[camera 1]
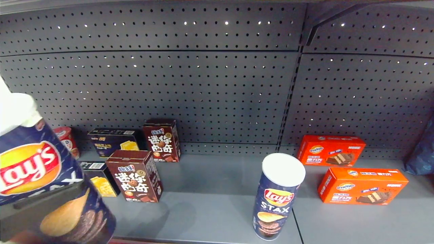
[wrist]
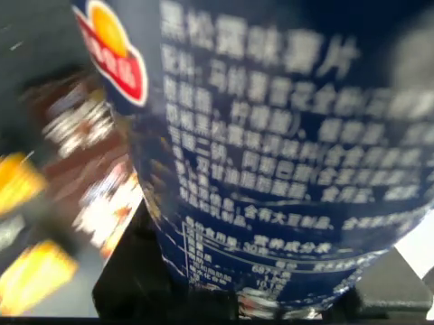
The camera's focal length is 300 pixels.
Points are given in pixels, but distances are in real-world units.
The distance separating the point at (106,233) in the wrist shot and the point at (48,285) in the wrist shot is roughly 93 millimetres.
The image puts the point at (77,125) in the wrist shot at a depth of 385 millimetres.
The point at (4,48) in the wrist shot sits 326 millimetres from the camera.
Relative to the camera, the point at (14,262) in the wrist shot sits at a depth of 270 millimetres.
